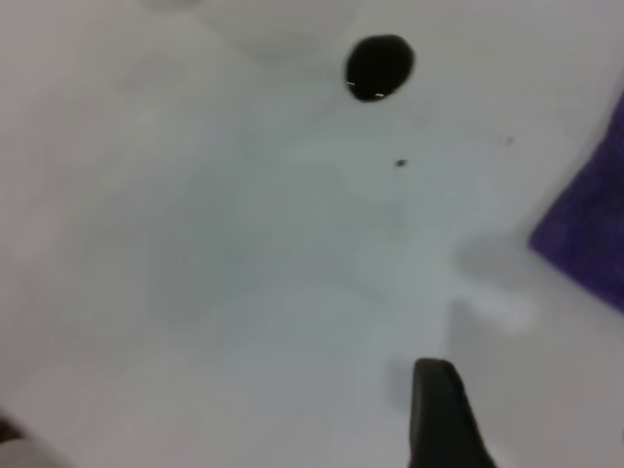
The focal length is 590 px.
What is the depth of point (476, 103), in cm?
31.3
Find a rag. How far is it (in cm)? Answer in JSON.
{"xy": [591, 239], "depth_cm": 29.1}
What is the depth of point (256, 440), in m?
0.324
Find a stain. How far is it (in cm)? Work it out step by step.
Location: (379, 66)
Endpoints: (345, 68), (412, 68)
Size in pixels = 412 - 345 = 67 px
True size ≈ 3.7 cm
Depth = focal length × true size / size in pixels = 590 × 3.7 / 67 = 32.6 cm
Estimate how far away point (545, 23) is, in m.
0.304
